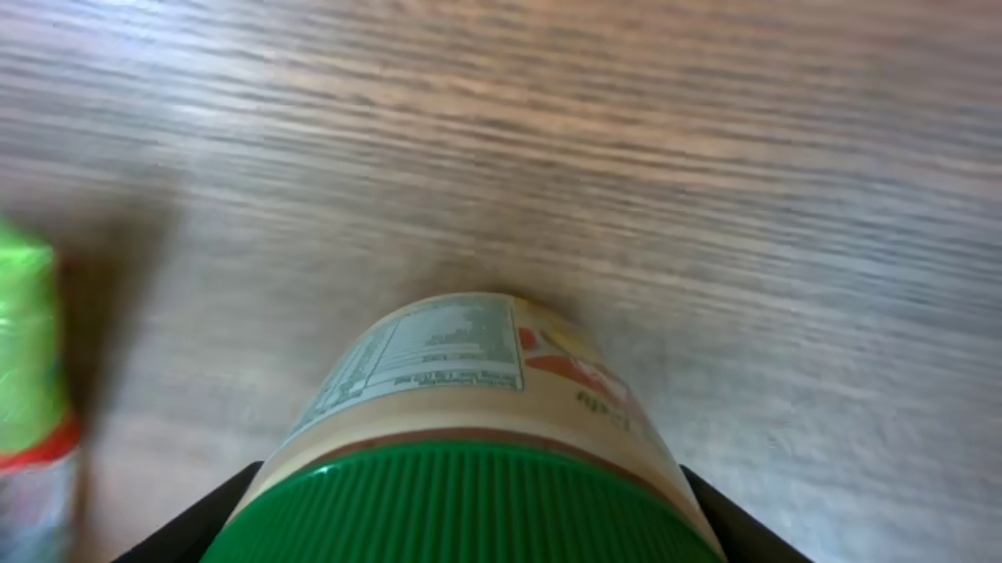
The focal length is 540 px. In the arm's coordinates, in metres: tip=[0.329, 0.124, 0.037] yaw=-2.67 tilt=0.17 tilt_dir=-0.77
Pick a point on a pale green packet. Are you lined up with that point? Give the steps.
Pale green packet: pixel (7, 409)
Spot straight below the gripper: (478, 394)
Gap right in the picture: about -0.108 m
Gap up in the picture: about 0.000 m
Picture right, in the arm's axes = (cos(yaw), sin(yaw)) = (cos(-2.67), sin(-2.67)) = (-0.891, -0.454)
Picture up, in the arm's axes = (-sin(yaw), cos(yaw)) = (0.454, -0.891)
Move = gap right * picture right + gap up * picture up = -0.108 * (-0.891, -0.454) + 0.000 * (0.454, -0.891) = (0.096, 0.049) m
Goal = tip + move = (0.329, 0.124) + (0.096, 0.049) = (0.425, 0.173) m
Distance to move = sqrt(0.096^2 + 0.049^2) = 0.108 m
Lined up (within 0.02 m)? 0.108 >= 0.02, so no
